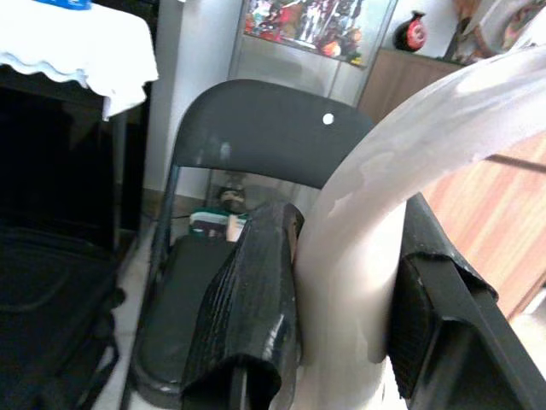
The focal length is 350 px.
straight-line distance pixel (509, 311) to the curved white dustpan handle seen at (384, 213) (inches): 48
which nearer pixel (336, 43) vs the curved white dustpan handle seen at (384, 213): curved white dustpan handle seen at (384, 213)
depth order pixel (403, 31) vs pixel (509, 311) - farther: pixel (403, 31)
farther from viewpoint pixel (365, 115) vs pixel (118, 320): pixel (118, 320)
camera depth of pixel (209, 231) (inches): 41
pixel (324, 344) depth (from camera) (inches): 3
